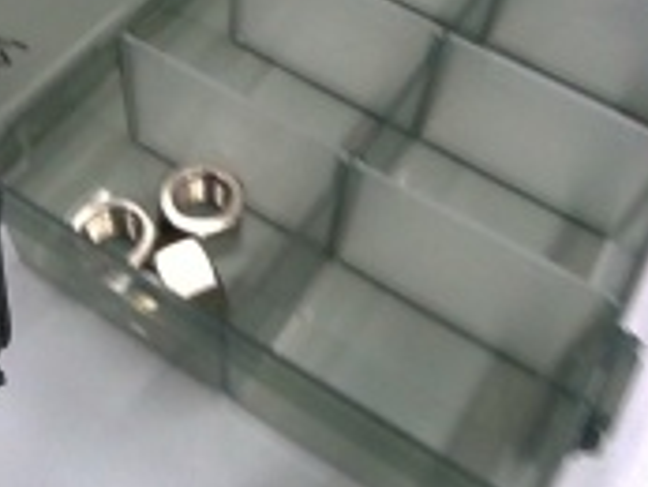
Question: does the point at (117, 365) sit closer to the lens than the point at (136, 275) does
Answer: no

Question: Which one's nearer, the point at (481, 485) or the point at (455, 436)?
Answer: point at (481, 485)

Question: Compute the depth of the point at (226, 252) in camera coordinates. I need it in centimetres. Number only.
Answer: 20.8

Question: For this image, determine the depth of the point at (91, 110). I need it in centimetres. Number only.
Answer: 22.3

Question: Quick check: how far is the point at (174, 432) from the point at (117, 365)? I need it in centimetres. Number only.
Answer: 2.1

